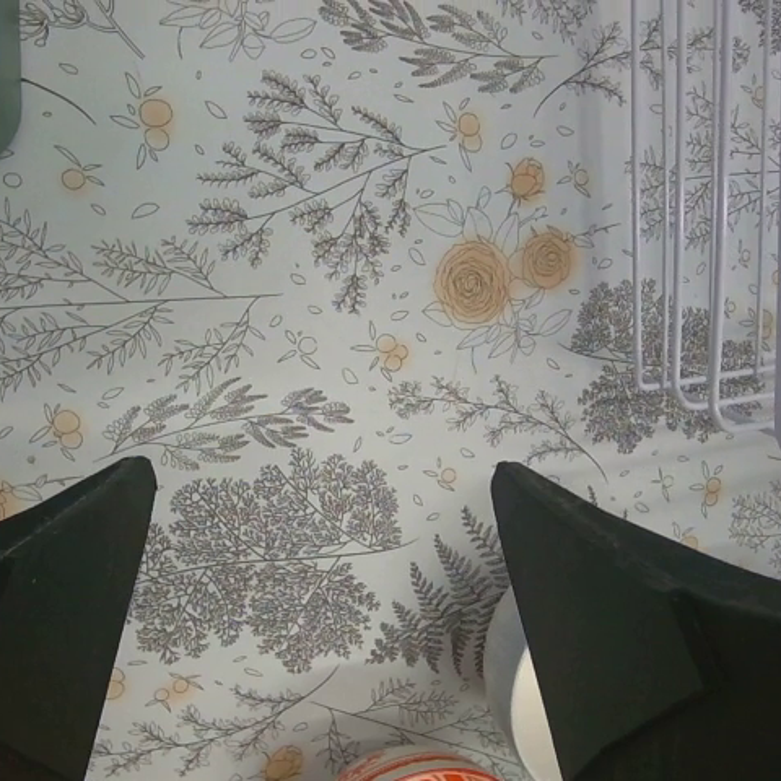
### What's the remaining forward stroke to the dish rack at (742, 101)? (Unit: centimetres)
around 24.8 cm

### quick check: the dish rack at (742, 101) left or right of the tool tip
right

